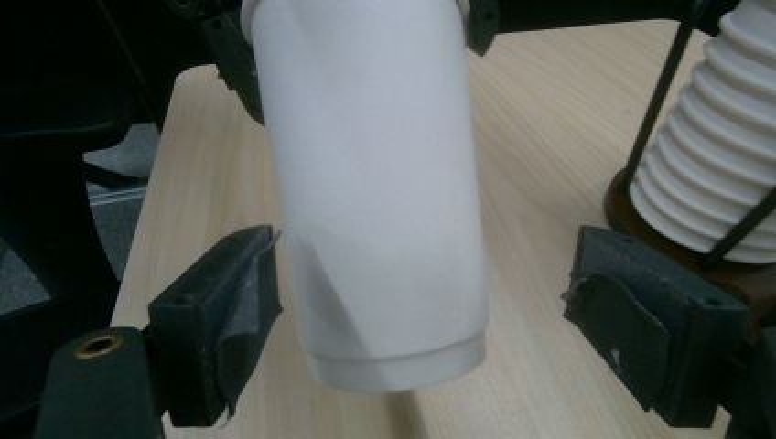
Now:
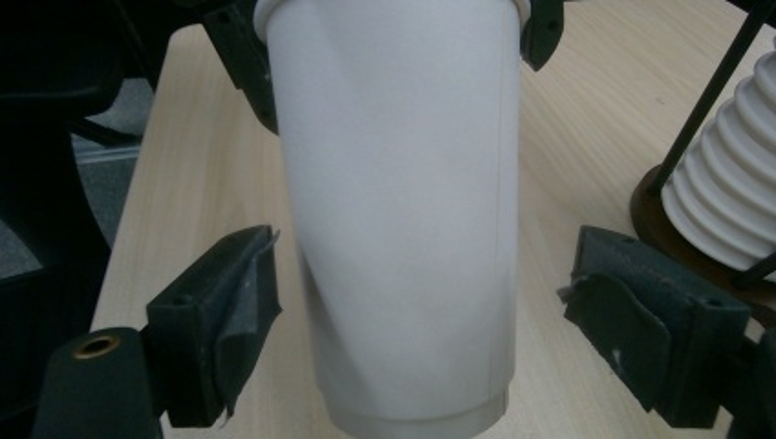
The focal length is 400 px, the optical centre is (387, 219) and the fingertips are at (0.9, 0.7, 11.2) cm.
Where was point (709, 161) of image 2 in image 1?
[666, 158]
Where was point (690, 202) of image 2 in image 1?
[655, 195]
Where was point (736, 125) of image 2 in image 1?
[684, 122]
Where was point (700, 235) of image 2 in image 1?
[665, 223]
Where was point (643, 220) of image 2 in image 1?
[616, 216]
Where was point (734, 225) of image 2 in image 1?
[695, 212]
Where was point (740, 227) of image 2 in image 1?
[700, 213]
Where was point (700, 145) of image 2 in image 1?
[656, 144]
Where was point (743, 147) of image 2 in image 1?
[692, 141]
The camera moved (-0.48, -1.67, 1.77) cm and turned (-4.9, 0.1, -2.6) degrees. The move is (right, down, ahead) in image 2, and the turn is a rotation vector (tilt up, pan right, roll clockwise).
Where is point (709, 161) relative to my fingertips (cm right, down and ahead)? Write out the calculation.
Same point in image 1: (666, 158)
Lens distortion: small
Corrected for the turn = (666, 158) rotated by (4.9, -0.1, 2.6) degrees = (673, 136)
Parallax in x = 673 − 709 = -36 px
Pixels from centre = 673 − 387 = 286 px
Depth = (focal length × move right − pixels from centre × move ahead) ÷ parallax = (400 × (-0.48) − 286 × 1.77) ÷ (-36) = (-192 − 506.22) ÷ (-36) = -698.22 ÷ (-36) = 19.4 cm
Right of the camera ≈ 15.8 cm
Down from the camera ≈ -2.8 cm
Offset = (right, down, depth) − fingertips = (15.8, -2.8, 19.4) − (0.9, 0.7, 11.2) = (14.9, -3.5, 8.2) cm
Would the fingertips close on that exact spot? no
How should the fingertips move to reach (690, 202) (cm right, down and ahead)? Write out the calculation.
Same point in image 1: (655, 195)
Lens distortion: small
Corrected for the turn = (655, 195) rotated by (4.9, -0.1, 2.6) degrees = (658, 173)
Parallax in x = 658 − 690 = -32 px
Pixels from centre = 658 − 387 = 271 px
Depth = (focal length × move right − pixels from centre × move ahead) ÷ parallax = (400 × (-0.48) − 271 × 1.77) ÷ (-32) = (-192 − 479.67) ÷ (-32) = -671.67 ÷ (-32) = 21.0 cm
Right of the camera ≈ 16.1 cm
Down from the camera ≈ -0.9 cm
Offset = (right, down, depth) − fingertips = (16.1, -0.9, 21.0) − (0.9, 0.7, 11.2) = (15.2, -1.6, 9.8) cm
Would the fingertips close on that exact spot? no
